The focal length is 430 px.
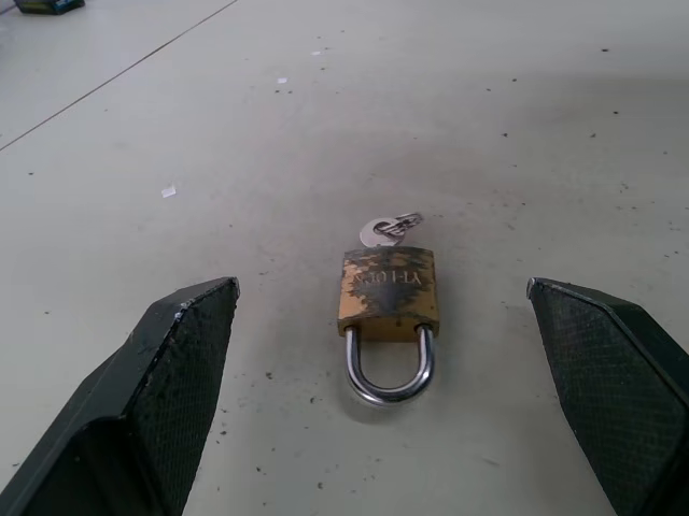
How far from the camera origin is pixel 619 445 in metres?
0.068

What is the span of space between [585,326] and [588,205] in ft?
0.222

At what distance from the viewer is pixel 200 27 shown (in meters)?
0.279

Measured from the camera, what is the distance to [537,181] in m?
0.141

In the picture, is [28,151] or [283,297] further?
[28,151]

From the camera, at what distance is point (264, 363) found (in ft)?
0.338

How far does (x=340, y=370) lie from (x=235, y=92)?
0.160 metres

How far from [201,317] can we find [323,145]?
103 mm

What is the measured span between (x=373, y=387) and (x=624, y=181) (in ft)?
0.359

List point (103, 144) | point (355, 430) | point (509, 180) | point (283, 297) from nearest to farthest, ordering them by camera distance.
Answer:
point (355, 430) < point (283, 297) < point (509, 180) < point (103, 144)

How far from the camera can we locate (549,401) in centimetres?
9.0

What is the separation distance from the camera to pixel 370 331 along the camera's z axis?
0.103 m

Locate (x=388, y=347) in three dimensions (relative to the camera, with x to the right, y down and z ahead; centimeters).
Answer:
(1.1, 2.2, 10.4)

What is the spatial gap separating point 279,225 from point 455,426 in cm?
8.0

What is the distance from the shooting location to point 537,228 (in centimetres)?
12.6

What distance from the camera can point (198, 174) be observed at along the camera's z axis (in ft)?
0.527

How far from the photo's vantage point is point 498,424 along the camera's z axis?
8.8 cm

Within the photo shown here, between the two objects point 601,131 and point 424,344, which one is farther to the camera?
point 601,131

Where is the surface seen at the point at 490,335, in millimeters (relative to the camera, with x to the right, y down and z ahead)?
(35, 19, 103)

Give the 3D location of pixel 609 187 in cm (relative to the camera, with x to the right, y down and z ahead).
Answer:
(8.5, -2.3, 13.6)

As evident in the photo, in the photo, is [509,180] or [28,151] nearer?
[509,180]

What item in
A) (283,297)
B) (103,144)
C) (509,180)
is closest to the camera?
(283,297)

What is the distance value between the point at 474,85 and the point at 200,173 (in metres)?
0.125
